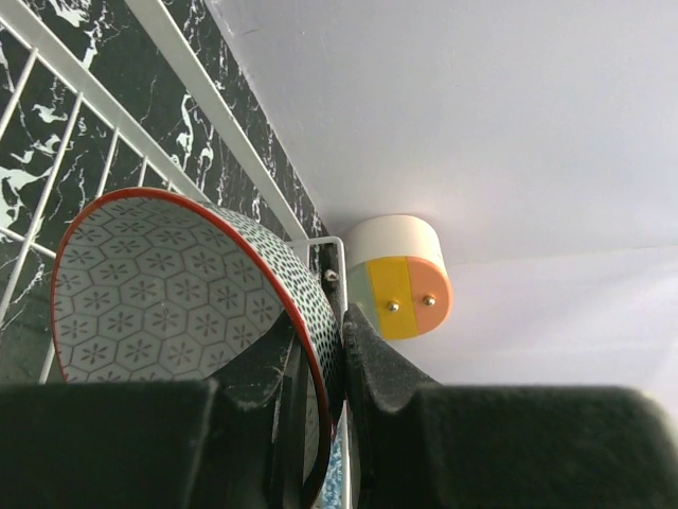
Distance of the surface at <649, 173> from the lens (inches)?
Approx. 30.4 inches.
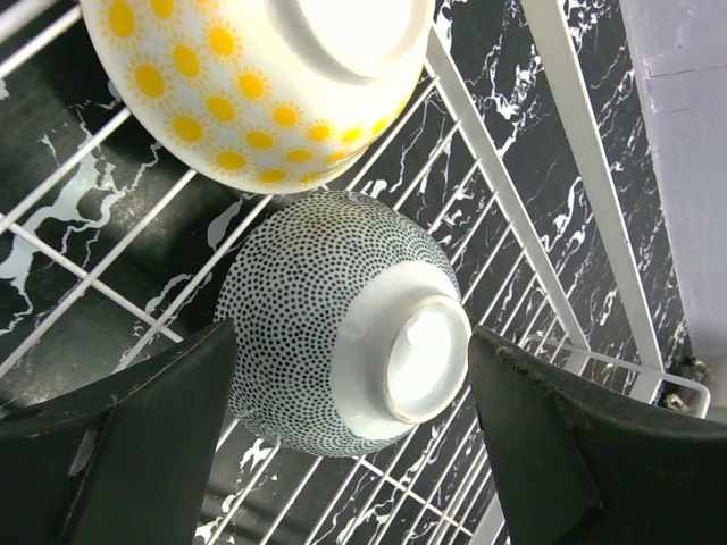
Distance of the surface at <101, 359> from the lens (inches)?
Approx. 7.3 inches.
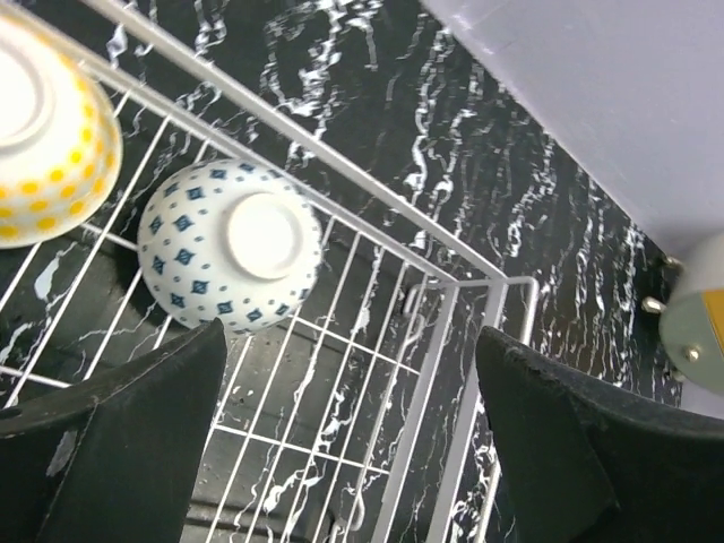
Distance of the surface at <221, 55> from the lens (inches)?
Approx. 13.7 inches.
